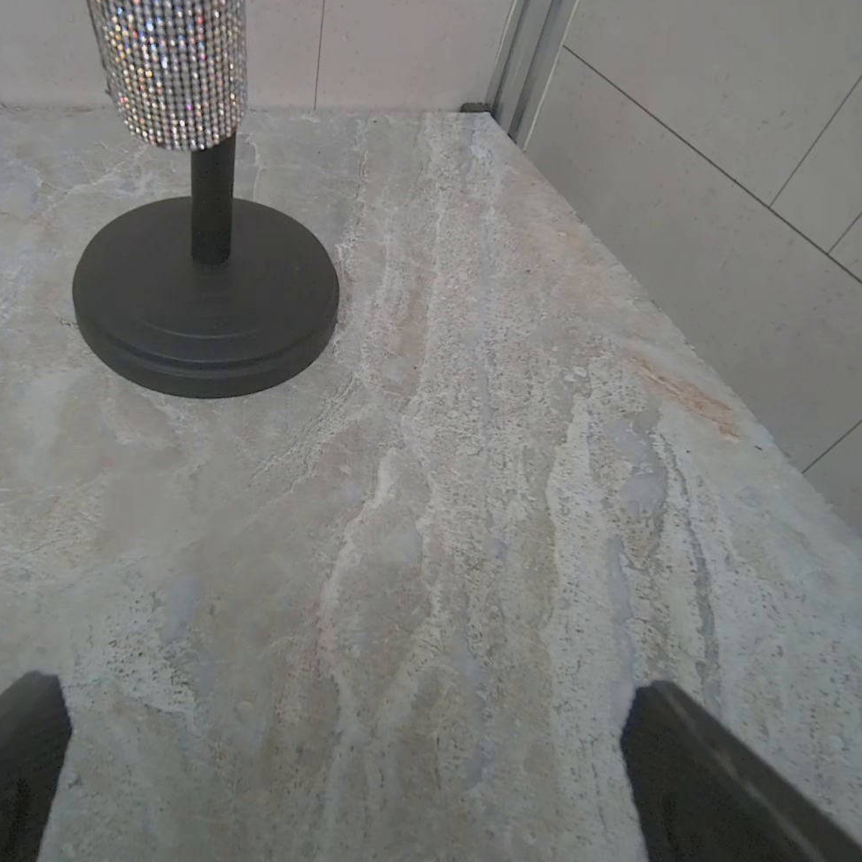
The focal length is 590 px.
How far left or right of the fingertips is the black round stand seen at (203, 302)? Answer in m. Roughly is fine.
left: 0.06 m
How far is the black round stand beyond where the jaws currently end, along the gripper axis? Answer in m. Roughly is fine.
roughly 0.17 m
